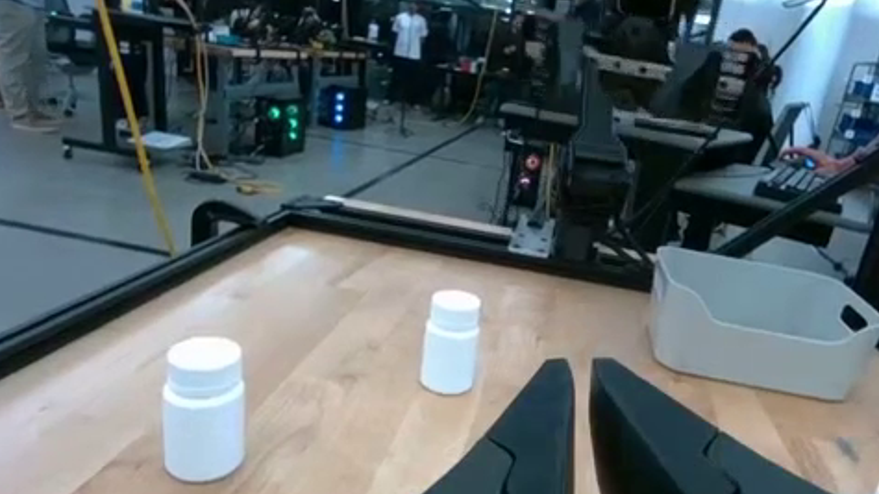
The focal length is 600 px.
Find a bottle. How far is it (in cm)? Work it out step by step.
Location: (204, 409)
Edges: (203, 337), (203, 481)
Apparent span = 481 − 337 = 144 px
Physical span ≈ 7.9 cm
Depth = focal length × physical span / apparent span = 600 × 7.9 / 144 = 32.9 cm
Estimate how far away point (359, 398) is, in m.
0.424
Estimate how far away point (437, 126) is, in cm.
498.1
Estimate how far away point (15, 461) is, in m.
0.318
